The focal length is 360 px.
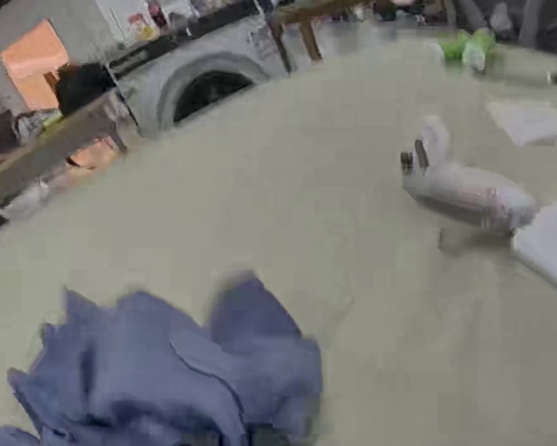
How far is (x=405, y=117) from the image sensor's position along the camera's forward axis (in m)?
0.470

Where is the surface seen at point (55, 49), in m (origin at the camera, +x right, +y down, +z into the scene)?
(-3.590, -3.051, 4.958)

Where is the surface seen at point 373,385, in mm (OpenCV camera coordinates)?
(56, 89, 188)

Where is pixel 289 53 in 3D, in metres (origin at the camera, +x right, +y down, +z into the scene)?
(0.054, -0.656, 1.332)

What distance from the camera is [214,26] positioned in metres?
1.190

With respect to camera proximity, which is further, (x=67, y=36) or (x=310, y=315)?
(x=67, y=36)

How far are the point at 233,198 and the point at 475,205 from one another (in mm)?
276

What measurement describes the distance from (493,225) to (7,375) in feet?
1.584

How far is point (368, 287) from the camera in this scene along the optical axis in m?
0.250

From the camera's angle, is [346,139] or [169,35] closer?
[346,139]

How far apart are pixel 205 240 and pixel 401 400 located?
0.867ft

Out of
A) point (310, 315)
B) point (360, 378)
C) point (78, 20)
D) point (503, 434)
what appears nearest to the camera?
point (503, 434)

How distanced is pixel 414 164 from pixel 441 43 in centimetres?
48.7

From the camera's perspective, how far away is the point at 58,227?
660 millimetres

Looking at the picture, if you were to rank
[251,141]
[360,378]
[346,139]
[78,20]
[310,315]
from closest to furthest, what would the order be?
[360,378], [310,315], [346,139], [251,141], [78,20]

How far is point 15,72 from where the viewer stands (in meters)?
4.853

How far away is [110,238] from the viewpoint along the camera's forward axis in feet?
1.589

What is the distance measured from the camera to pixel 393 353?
20.0cm

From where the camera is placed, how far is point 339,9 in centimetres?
123.4

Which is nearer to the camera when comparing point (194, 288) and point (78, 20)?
point (194, 288)

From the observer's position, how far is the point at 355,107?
22.52 inches

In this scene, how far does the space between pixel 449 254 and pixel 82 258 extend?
464 mm

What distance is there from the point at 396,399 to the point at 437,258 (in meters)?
0.112
